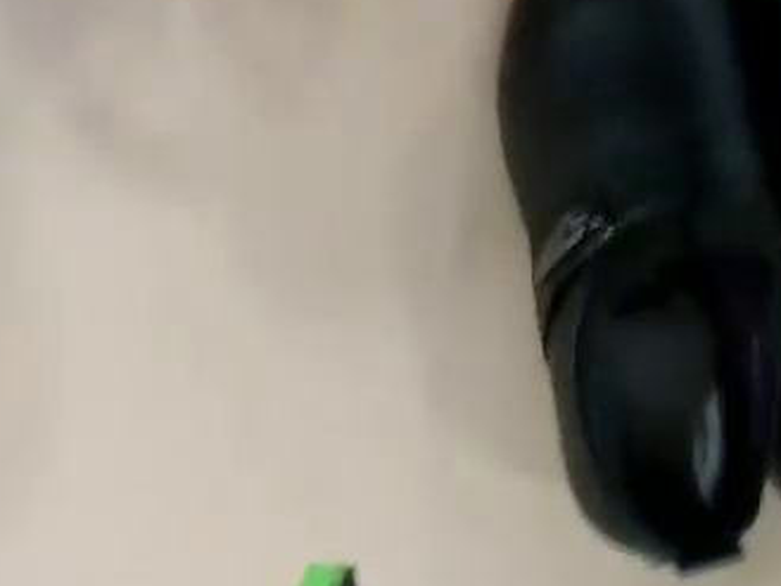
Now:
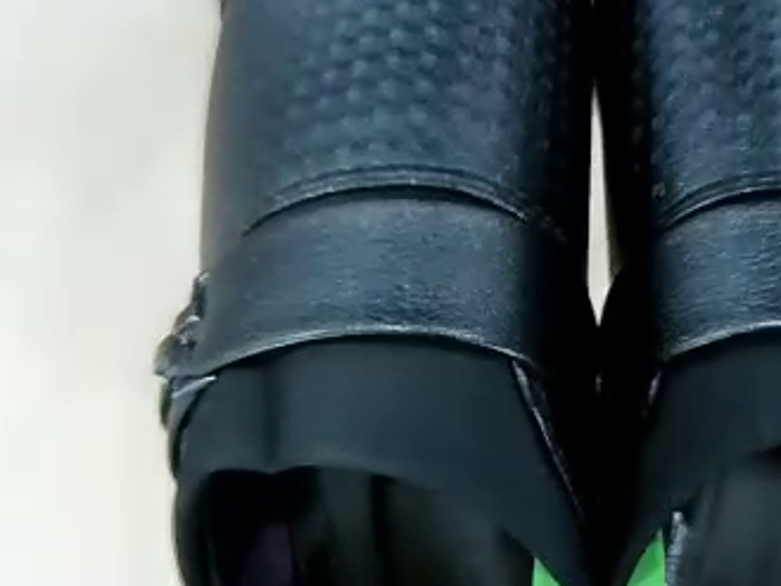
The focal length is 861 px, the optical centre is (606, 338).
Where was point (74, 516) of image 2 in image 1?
out of view
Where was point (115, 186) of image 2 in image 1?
out of view
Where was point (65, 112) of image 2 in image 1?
out of view
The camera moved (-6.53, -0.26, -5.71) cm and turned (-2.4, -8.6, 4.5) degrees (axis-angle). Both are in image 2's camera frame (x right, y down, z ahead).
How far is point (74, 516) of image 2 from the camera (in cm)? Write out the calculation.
Same point in image 1: out of view, so can't triangulate
Depth by eye ≈ 39.2 cm
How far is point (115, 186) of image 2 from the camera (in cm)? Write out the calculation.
Same point in image 1: out of view, so can't triangulate
Depth by eye ≈ 36.4 cm
